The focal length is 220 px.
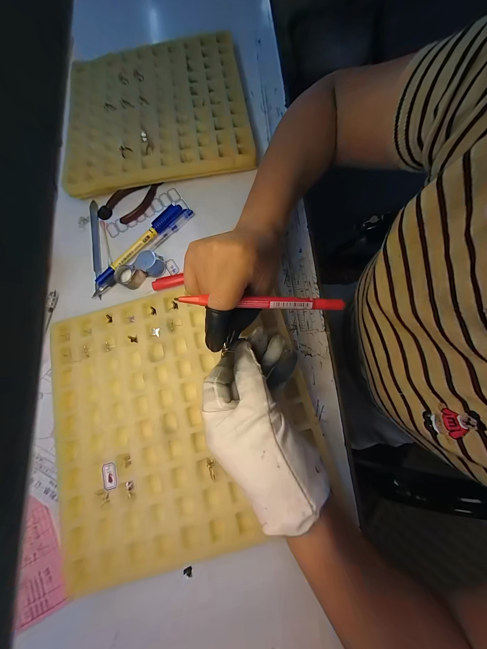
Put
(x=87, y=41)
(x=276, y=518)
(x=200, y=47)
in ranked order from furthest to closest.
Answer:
(x=87, y=41), (x=200, y=47), (x=276, y=518)

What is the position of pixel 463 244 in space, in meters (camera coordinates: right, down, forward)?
(0.173, -0.063, 0.174)

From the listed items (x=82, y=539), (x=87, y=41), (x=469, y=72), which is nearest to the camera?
(x=469, y=72)

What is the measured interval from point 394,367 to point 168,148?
1.256 feet

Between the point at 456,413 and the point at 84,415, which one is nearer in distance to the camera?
the point at 456,413

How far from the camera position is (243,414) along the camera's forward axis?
15.0 centimetres

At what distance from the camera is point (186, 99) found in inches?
12.44

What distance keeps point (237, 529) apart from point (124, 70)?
1.999ft

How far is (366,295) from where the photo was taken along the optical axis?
238mm

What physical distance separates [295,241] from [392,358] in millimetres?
172

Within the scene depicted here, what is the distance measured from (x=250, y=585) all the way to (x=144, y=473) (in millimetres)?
167

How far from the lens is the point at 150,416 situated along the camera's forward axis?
227 mm

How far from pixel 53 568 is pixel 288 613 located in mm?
230

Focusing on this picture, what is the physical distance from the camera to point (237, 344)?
0.584 feet

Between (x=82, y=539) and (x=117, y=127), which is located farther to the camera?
(x=117, y=127)

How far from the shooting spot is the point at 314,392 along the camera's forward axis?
0.774 ft

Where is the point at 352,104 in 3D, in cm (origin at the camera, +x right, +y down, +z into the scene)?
(11.7, -23.6, 23.7)

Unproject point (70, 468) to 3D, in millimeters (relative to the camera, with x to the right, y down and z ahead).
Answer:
(-171, 143, 220)

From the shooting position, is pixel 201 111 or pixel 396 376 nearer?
pixel 396 376

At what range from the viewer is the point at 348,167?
28.3 centimetres

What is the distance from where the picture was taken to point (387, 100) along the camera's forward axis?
23.2 cm

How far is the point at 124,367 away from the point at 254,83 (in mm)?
452

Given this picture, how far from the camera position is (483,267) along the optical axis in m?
0.166
